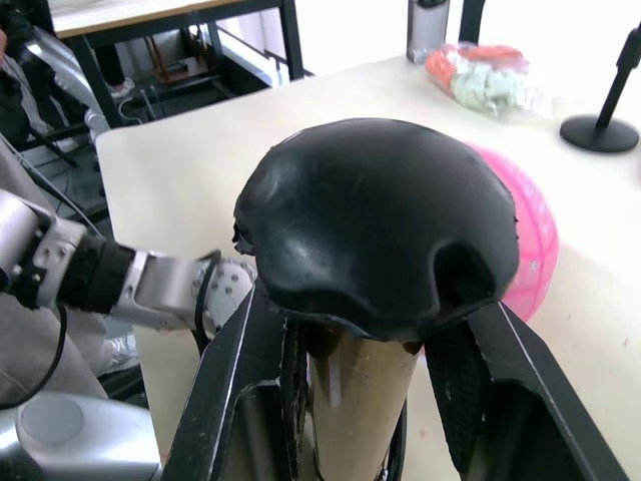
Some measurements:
| estimated 3D distance, the knob at (380,221) to pixel (420,77) | 0.815 metres |
| pixel (230,283) range from camera | 0.317 metres |
| estimated depth of the knob at (380,221) | 0.057 metres |
| depth reading for pixel (45,460) | 0.374 metres |
| measured depth of pixel (140,325) | 0.320 metres |
